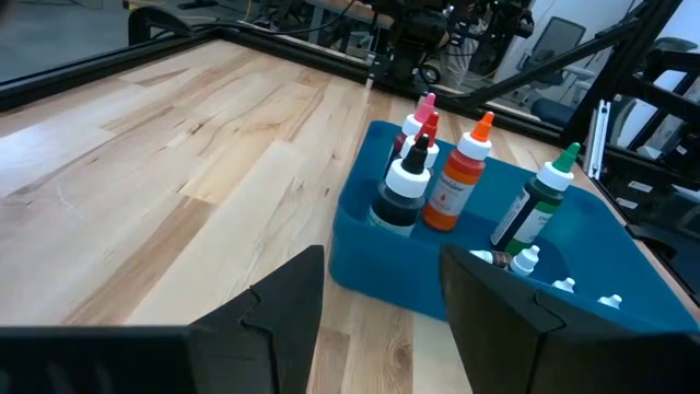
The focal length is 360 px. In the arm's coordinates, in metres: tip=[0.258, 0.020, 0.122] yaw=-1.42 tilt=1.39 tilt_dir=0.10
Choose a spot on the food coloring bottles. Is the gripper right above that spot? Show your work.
Food coloring bottles: at (453, 187)
Spot straight below the gripper: below the picture
Error right in the picture: about 0.103 m
Error up in the picture: about 0.204 m
Picture right, in the arm's axes = (cos(yaw), sin(yaw)) = (cos(-1.42), sin(-1.42)) = (0.150, -0.989)
Picture up, in the arm's axes = (-sin(yaw), cos(yaw)) = (0.989, 0.150)
Move = error right * picture right + error up * picture up = 0.103 * (0.150, -0.989) + 0.204 * (0.989, 0.150) = (0.217, -0.071) m
Goal = tip + move = (0.258, 0.020) + (0.217, -0.071) = (0.475, -0.051) m
Length of the move = sqrt(0.217^2 + (-0.071)^2) = 0.228 m
Lined up (within 0.02 m)? 0.228 >= 0.02, so no
